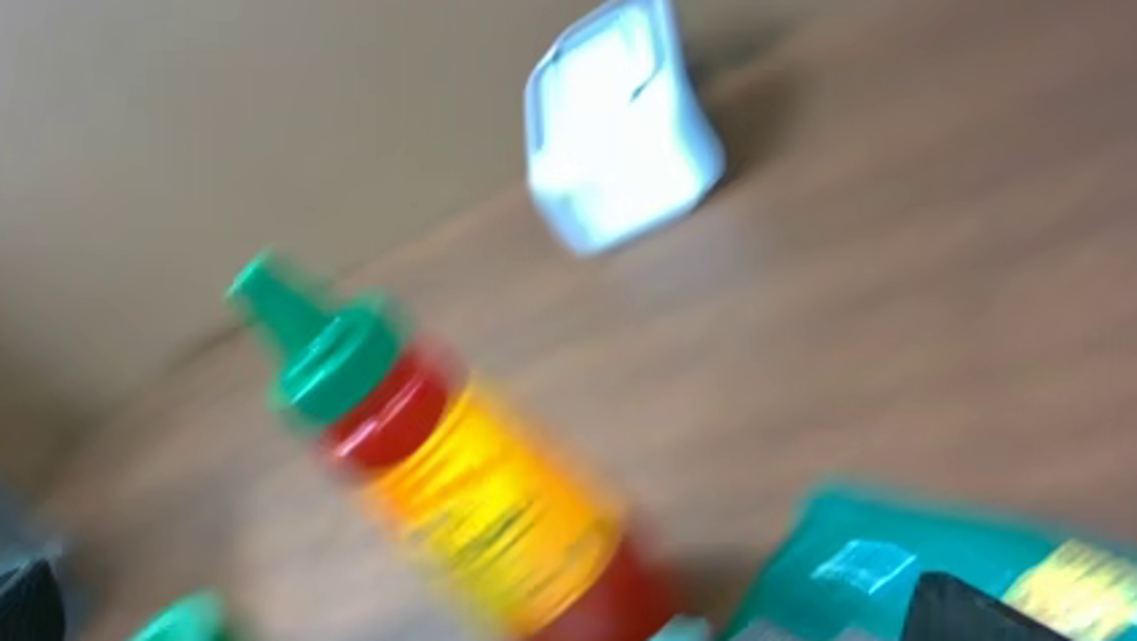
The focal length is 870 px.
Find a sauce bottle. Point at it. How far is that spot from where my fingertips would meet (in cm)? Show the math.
Where the fingertips would meet: pixel (480, 612), depth ≈ 9.5 cm
Sauce bottle: pixel (500, 518), depth ≈ 25.1 cm
Ahead = object depth - fingertip depth = 25.1 - 9.5 = 15.6 cm
Right of the fingertips ≈ 0.5 cm
Down from the fingertips ≈ 3.0 cm
Total distance = √(ahead² + right² + down²) = √(15.6² + 0.5² + 3.0²) = 15.9 cm
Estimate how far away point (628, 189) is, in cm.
48.5
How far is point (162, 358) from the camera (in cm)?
95.4
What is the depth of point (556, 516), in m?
0.259
